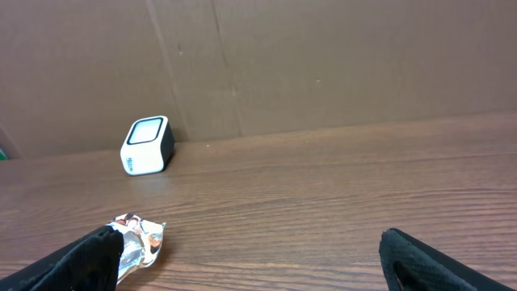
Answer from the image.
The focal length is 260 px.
Question: What's the distance to the foil pouch at 142,231 from the camera position?
a: 1431 mm b: 709 mm c: 351 mm
Answer: c: 351 mm

Question: quick check: the foil pouch at 142,231 left or right of the tool tip
a: left b: right
Answer: a: left

